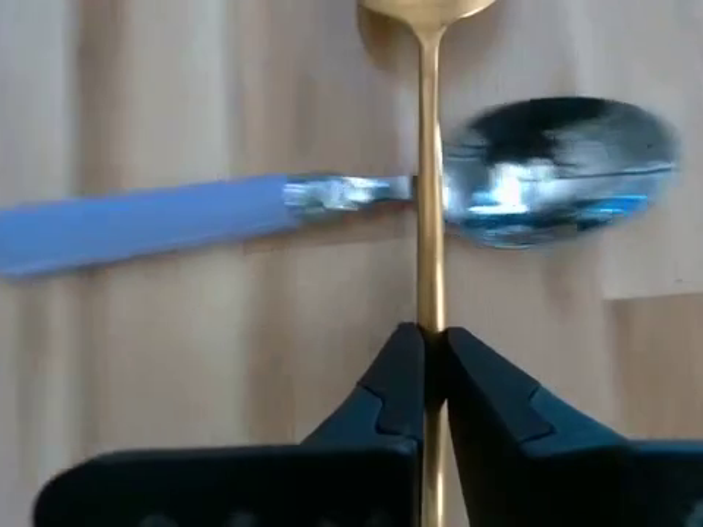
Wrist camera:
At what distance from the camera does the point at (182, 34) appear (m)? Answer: 0.131 m.
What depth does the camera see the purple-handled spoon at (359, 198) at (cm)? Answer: 11.4 cm.
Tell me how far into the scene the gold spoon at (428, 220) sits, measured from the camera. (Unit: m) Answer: 0.106 m.
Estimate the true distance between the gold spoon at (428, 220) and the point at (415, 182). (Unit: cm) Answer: 1.2 cm.
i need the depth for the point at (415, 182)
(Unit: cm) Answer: 11.3 cm.
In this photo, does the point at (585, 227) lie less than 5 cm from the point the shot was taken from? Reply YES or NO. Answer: NO.
